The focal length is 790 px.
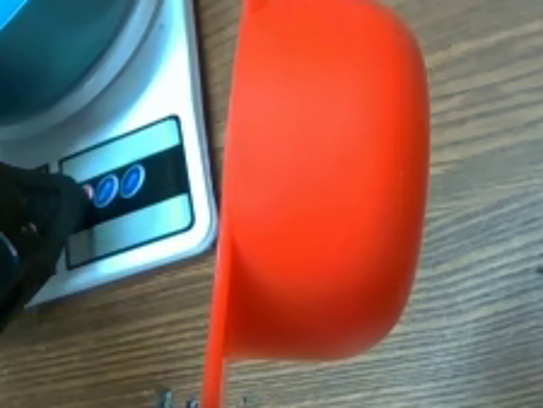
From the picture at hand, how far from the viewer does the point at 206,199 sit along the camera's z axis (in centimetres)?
33.3

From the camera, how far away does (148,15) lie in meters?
0.368

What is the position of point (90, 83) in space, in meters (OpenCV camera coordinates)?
(-0.085, -0.056, 0.360)

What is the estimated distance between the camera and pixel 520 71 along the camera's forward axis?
31.1 centimetres

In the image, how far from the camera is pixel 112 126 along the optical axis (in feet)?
1.194

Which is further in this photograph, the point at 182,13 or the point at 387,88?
the point at 182,13

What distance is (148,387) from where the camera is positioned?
0.329 meters

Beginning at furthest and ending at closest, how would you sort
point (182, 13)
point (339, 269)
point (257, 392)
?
point (182, 13) → point (257, 392) → point (339, 269)

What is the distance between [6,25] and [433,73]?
174 mm

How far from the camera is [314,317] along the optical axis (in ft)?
0.314

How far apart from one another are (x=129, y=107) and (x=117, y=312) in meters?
0.095

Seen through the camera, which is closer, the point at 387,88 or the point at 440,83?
the point at 387,88

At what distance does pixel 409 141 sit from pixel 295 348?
0.030m

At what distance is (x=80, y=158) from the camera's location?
36.6 centimetres

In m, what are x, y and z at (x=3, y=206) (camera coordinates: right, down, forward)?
(-0.091, 0.001, 0.261)

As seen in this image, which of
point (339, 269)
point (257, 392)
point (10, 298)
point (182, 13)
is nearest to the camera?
point (339, 269)

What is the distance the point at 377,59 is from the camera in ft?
0.318

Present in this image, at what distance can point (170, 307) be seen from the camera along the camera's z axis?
340 mm

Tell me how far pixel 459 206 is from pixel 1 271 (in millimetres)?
168

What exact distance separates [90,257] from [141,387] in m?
0.062

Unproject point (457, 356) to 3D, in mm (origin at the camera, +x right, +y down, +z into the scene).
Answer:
(64, 53, 280)

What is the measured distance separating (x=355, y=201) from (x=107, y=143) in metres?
0.285
